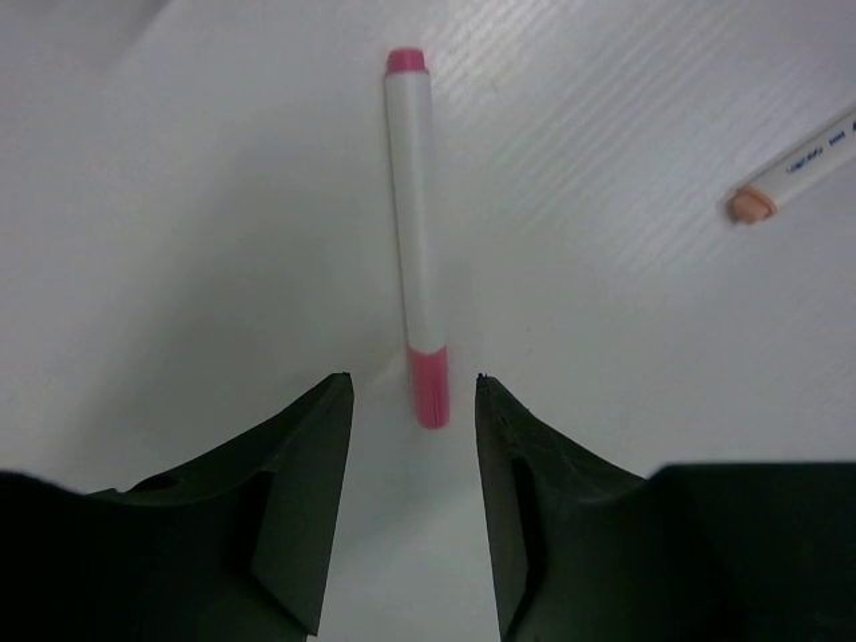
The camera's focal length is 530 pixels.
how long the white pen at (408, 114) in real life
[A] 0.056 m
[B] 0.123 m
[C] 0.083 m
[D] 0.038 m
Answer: [B] 0.123 m
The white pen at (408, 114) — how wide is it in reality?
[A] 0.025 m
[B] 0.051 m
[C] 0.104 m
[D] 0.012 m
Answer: [D] 0.012 m
